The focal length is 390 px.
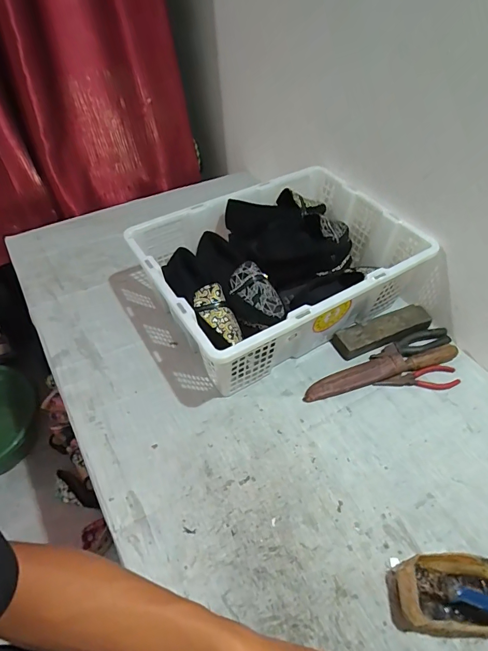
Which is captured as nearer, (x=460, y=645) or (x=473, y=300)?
(x=460, y=645)

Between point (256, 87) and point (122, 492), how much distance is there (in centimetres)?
101.1

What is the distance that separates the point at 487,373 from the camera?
722 millimetres

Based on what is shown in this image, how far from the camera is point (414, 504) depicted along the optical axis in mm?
575

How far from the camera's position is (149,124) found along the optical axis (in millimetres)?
1029

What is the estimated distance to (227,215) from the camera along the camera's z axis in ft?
2.541

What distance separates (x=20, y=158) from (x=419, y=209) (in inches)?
38.53

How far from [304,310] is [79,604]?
431mm

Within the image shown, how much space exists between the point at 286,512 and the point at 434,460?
0.251 meters

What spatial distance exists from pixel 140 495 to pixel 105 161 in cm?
90.6

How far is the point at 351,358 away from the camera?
2.420ft

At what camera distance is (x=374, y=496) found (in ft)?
1.910

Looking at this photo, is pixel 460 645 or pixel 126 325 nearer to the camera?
pixel 460 645

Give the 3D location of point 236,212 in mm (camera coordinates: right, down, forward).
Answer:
(-15, -224, 779)

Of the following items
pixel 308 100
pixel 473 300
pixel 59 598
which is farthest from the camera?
pixel 308 100

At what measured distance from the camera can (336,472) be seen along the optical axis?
23.71 inches

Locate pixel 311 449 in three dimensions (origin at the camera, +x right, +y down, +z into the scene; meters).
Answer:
(0.107, 0.198, 0.627)

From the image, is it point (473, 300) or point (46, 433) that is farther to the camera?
point (46, 433)

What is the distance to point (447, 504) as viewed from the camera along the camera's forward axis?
1.880ft

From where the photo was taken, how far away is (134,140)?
1.084 m

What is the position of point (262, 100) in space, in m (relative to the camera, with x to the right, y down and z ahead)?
(0.050, -0.615, 1.072)

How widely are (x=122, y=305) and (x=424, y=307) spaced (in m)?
0.619

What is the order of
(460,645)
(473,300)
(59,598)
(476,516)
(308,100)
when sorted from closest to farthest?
1. (59,598)
2. (460,645)
3. (476,516)
4. (473,300)
5. (308,100)
